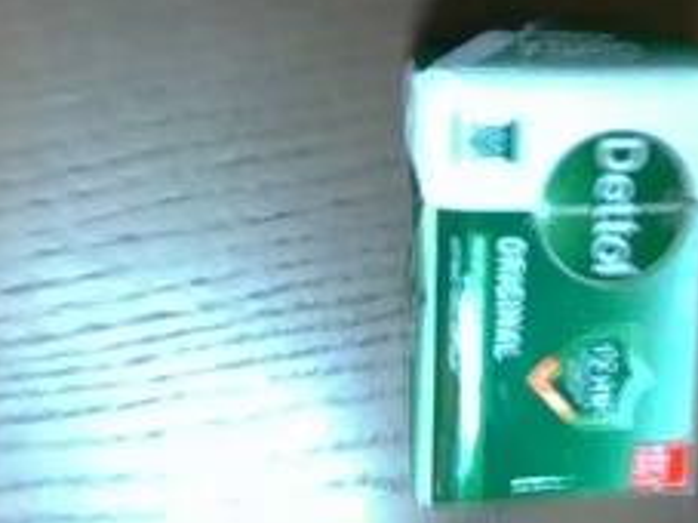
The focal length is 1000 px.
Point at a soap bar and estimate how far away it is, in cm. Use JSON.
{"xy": [567, 121], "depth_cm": 17.0}
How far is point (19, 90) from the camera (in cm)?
18.2
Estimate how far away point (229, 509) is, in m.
0.217
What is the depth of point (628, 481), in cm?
19.5
